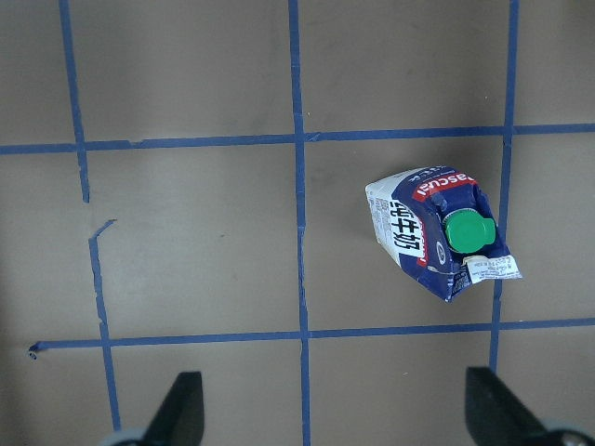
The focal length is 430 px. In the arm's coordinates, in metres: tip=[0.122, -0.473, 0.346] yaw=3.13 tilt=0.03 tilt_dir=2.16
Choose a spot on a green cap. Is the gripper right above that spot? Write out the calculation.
Green cap: pixel (469, 231)
Spot straight below the gripper: (305, 231)
Offset right in the picture: about 0.115 m
Offset up in the picture: about 0.027 m
Picture right, in the arm's axes = (cos(yaw), sin(yaw)) = (cos(3.13), sin(3.13)) = (-1.000, 0.012)
Picture up, in the arm's axes = (-sin(yaw), cos(yaw)) = (-0.012, -1.000)
Move = offset right * picture right + offset up * picture up = 0.115 * (-1.000, 0.012) + 0.027 * (-0.012, -1.000) = (-0.115, -0.026) m
Goal = tip + move = (0.122, -0.473) + (-0.115, -0.026) = (0.007, -0.499) m
Length of the move = sqrt((-0.115)^2 + (-0.026)^2) = 0.118 m
Lined up (within 0.02 m)? 0.118 >= 0.02, so no
